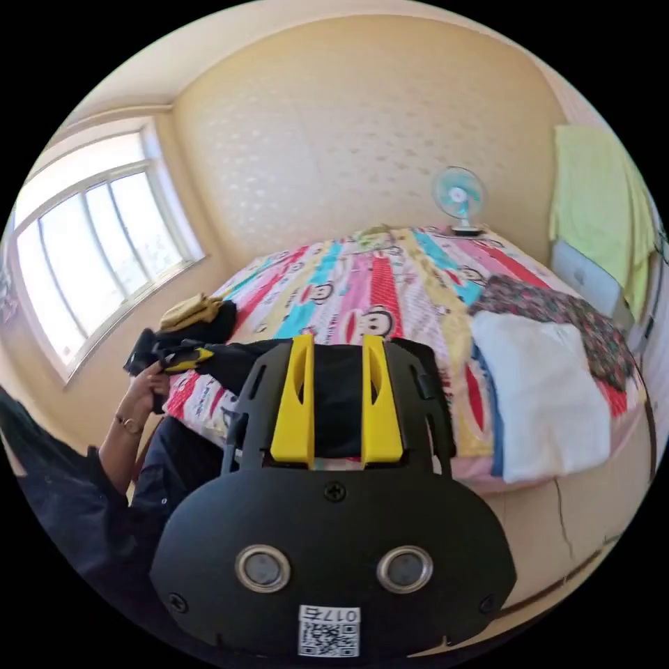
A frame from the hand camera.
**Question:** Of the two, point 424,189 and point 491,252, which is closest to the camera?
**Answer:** point 491,252

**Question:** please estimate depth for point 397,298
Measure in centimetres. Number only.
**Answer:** 66.7

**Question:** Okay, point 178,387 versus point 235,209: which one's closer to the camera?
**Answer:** point 178,387

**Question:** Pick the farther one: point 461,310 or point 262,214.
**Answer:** point 262,214

